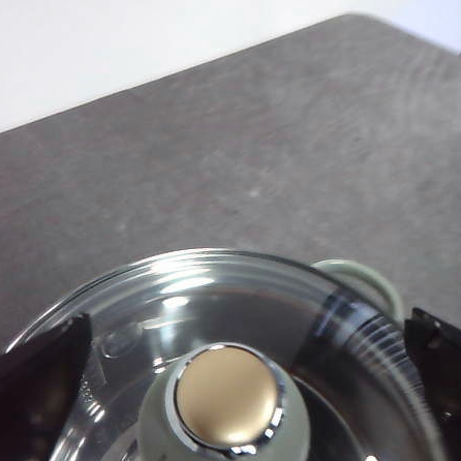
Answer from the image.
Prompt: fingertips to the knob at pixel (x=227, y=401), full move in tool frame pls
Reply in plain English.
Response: Move 0.9 centimeters to the left, 5.1 centimeters down and 2.9 centimeters forward.

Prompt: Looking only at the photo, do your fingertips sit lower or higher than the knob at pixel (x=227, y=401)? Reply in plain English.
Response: In the photo, the fingertips appear higher than the knob at pixel (x=227, y=401).

